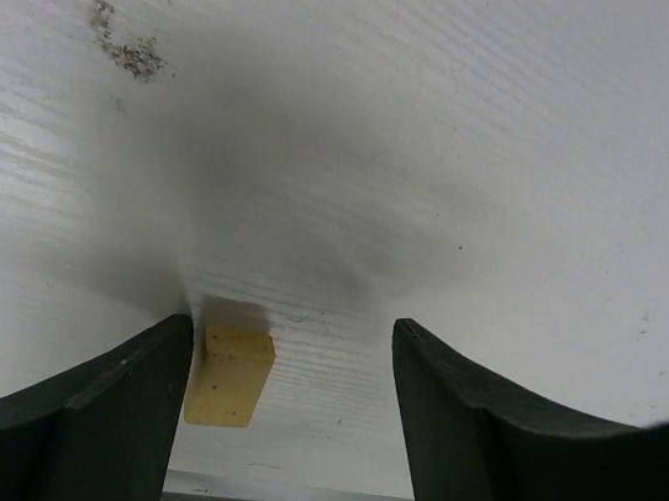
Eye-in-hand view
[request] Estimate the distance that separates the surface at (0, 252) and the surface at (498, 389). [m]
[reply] Approx. 0.12 m.
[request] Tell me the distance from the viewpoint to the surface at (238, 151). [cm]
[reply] Approx. 12 cm.
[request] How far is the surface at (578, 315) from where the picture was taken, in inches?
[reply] Approx. 7 in.
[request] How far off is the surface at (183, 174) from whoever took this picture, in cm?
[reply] Approx. 12 cm.
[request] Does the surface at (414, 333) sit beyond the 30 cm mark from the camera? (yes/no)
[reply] No.
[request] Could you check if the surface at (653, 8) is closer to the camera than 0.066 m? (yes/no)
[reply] No.
